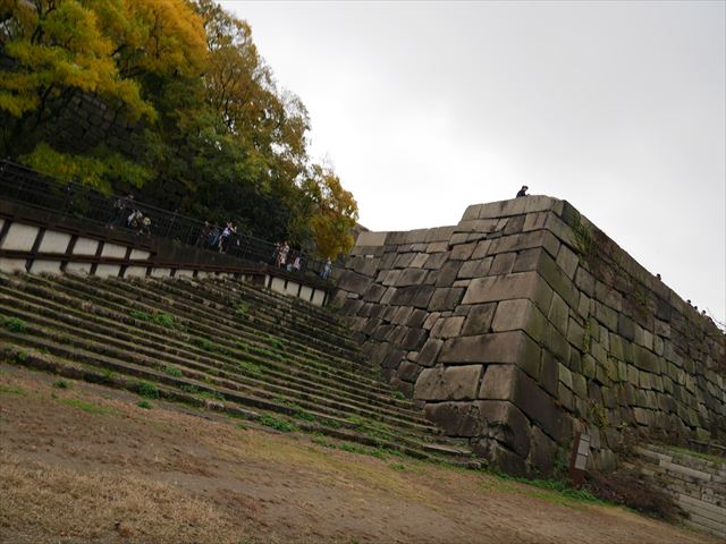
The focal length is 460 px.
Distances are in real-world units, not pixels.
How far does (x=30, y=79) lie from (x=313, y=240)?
12.2 m

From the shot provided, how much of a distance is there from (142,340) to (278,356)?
3.03 m

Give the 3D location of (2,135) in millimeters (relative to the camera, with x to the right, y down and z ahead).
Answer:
(-10472, -3974, 13289)

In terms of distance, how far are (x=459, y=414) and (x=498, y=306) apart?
2.73m

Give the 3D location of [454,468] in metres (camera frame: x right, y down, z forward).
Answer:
(1.53, 3.30, 7.65)

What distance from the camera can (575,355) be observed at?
1095 centimetres

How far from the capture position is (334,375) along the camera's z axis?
403 inches

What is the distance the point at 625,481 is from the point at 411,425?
4216 mm

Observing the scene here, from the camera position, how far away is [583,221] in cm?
1206

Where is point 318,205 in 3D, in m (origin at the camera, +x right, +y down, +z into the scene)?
(-1.94, -2.87, 19.80)

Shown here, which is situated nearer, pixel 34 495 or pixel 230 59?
pixel 34 495

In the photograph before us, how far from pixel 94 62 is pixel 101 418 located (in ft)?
34.5

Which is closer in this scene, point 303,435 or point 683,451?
point 303,435

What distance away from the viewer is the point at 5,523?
6.75 ft

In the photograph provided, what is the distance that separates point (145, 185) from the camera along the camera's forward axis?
1831 cm

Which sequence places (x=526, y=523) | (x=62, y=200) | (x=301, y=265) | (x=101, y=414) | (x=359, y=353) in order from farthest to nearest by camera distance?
(x=301, y=265) → (x=359, y=353) → (x=62, y=200) → (x=526, y=523) → (x=101, y=414)

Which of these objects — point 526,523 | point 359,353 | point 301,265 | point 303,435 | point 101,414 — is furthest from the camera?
point 301,265

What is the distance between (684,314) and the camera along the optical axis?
14969mm

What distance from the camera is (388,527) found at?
12.2ft

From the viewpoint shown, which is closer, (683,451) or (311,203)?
(683,451)

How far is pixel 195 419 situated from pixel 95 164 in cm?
1073

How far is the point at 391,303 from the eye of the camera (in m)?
14.4

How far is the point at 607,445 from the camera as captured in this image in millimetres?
10383
